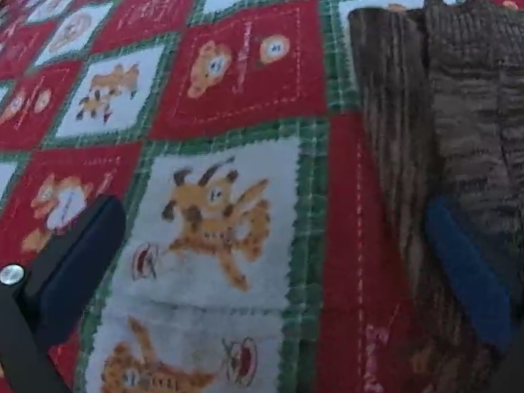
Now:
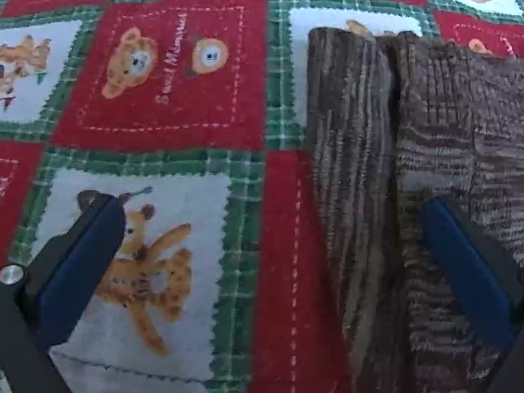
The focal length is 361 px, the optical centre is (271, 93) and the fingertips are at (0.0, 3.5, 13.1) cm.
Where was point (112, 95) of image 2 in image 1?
[196, 94]
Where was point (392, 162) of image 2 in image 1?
[427, 100]
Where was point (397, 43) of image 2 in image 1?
[424, 9]
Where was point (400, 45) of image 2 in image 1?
[426, 9]
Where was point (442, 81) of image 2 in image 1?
[467, 30]
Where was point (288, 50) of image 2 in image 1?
[340, 35]
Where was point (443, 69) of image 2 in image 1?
[467, 20]
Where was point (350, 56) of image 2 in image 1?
[381, 26]
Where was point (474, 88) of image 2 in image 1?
[495, 28]
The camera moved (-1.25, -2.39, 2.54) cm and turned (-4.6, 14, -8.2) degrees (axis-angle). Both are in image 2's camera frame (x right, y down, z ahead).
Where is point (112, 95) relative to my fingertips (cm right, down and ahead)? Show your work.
Same point in image 1: (196, 94)
Lens distortion: large, but it has little effect on this depth
Corrected for the turn = (196, 94) rotated by (4.6, -14, 8.2) degrees = (100, 45)
Disparity in y = 45 − 95 = -50 px
Pixels from centre = 45 − 93 = -48 px
Depth = (focal length × move down − pixels from centre × move ahead) / disparity = (361 × (-2.39) − (-48) × 2.54) / (-50) = (-862.79 − (-121.92)) / (-50) = -740.87 / (-50) = 14.8 cm
Right of the camera ≈ -7.0 cm
Down from the camera ≈ 0.1 cm
From the fingertips = (right, down, depth) − fingertips = (-7.0, 0.1, 14.8) − (0.0, 3.5, 13.1) = (-7.0, -3.4, 1.7) cm
Between the fingers? no
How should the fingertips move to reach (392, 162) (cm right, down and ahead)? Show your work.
Same point in image 1: (427, 100)
Lens distortion: large, but it has little effect on this depth
Corrected for the turn = (427, 100) rotated by (4.6, -14, 8.2) degrees = (330, 86)
Disparity in y = 86 − 162 = -76 px
Pixels from centre = 86 − 93 = -7 px
Depth = (focal length × move down − pixels from centre × move ahead) / disparity = (361 × (-2.39) − (-7) × 2.54) / (-76) = (-862.79 − (-17.78)) / (-76) = -845.01 / (-76) = 11.1 cm
Right of the camera ≈ 3.9 cm
Down from the camera ≈ 2.2 cm
From the fingertips = (right, down, depth) − fingertips = (3.9, 2.2, 11.1) − (0.0, 3.5, 13.1) = (3.9, -1.3, -2.0) cm
Between the fingers? maybe
